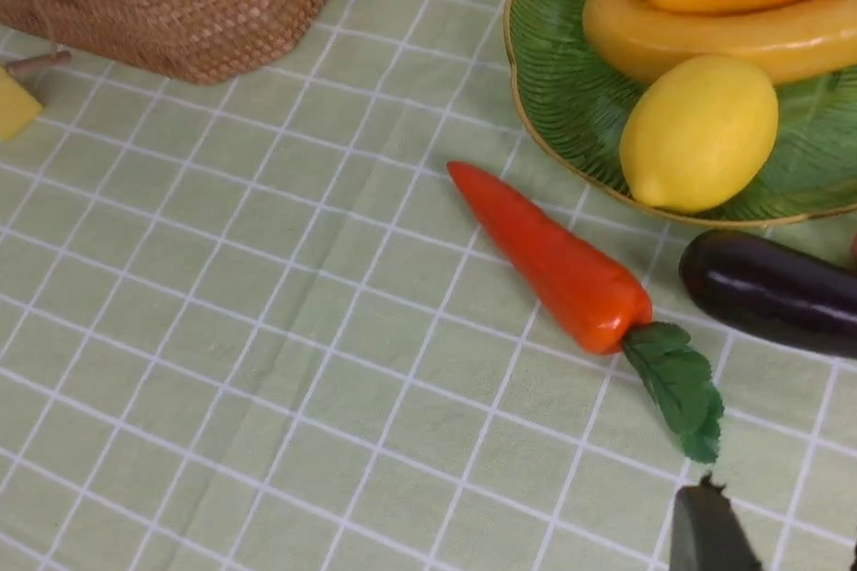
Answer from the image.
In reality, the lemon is 2.7 inches wide.
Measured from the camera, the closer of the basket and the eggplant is the eggplant.
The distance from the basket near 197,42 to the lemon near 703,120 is 11.9 inches.
